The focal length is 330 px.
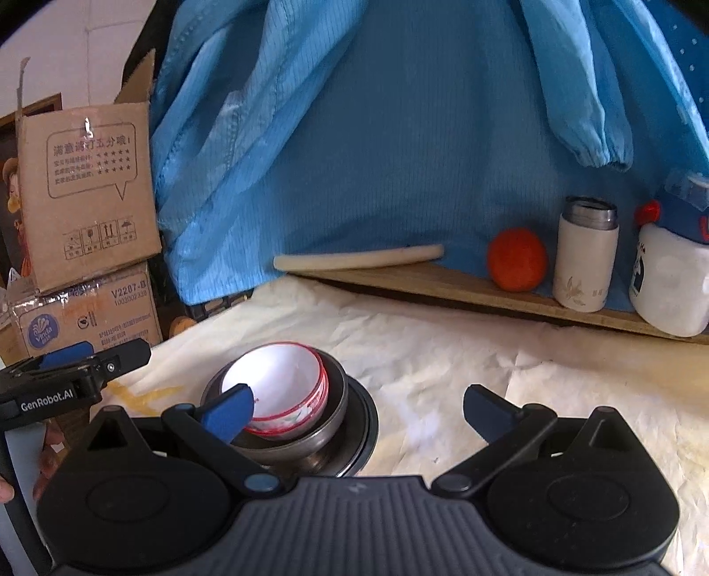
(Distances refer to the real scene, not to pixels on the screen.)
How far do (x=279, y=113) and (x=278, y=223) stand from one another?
17.1cm

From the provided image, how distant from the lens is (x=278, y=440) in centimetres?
22.3

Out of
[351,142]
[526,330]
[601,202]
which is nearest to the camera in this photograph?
[601,202]

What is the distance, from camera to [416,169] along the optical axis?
0.39 meters

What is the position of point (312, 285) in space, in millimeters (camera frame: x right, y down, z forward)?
(-73, -32, 505)

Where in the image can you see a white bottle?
[671,283]

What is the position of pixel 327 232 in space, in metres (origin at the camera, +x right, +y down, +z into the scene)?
(-0.046, -0.107, 0.468)

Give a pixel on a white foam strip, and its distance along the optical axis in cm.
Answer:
[358,261], 43.1 cm

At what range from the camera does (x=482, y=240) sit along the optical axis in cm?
39.3

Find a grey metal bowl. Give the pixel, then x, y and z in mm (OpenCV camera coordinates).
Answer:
(330,431), at (-20, 91, 225)

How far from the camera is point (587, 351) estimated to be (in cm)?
30.2

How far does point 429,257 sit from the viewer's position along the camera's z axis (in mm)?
424

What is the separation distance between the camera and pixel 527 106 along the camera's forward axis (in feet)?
0.82

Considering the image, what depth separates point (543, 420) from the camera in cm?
7.6

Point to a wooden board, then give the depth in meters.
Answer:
[442,283], 0.378 meters

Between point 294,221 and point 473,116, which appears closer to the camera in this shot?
point 473,116

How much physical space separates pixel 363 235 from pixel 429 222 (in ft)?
0.32

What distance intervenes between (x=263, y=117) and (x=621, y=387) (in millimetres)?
473

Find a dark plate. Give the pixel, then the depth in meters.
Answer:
[365, 437], 0.240 meters

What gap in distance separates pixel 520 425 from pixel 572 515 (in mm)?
38

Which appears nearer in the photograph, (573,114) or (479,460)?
(479,460)

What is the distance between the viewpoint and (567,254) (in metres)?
0.27

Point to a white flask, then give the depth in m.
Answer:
[585, 254], 0.254 m
